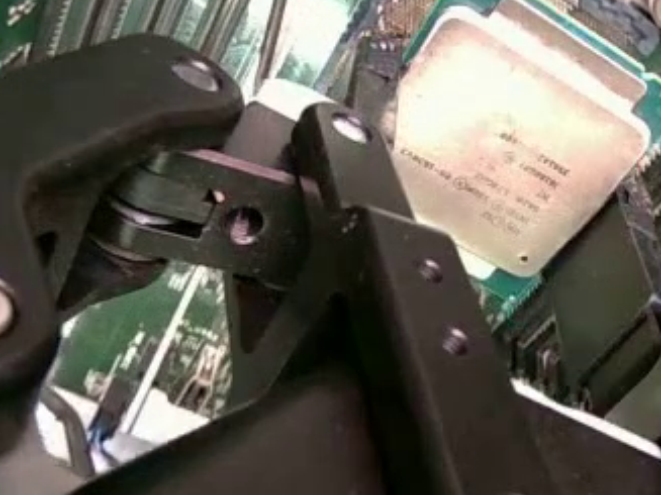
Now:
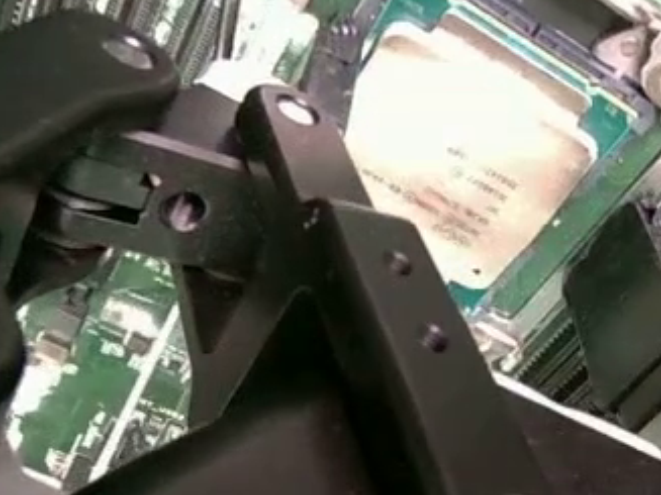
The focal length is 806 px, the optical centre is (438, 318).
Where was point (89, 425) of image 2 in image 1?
[129, 346]
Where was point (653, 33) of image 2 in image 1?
out of view
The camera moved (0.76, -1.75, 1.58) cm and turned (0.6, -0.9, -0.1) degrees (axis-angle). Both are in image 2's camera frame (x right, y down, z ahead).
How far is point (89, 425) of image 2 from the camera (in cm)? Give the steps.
Same point in image 1: (129, 346)
Lens distortion: small
With the camera's turn undone = (129, 346) rotated by (-0.6, 0.9, 0.1) degrees = (143, 354)
Parallax in y = 354 - 425 = -71 px
Pixels from centre = 354 - 318 = 36 px
Depth = (focal length * move down - pixels from centre * move ahead) / parallax = (806 * (-1.75) - 36 * 1.58) / (-71) = (-1410.5 - 56.88) / (-71) = -1467.38 / (-71) = 20.7 cm
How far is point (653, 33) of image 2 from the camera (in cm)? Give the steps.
Same point in image 1: out of view, so can't triangulate
Estimated depth: about 12.7 cm
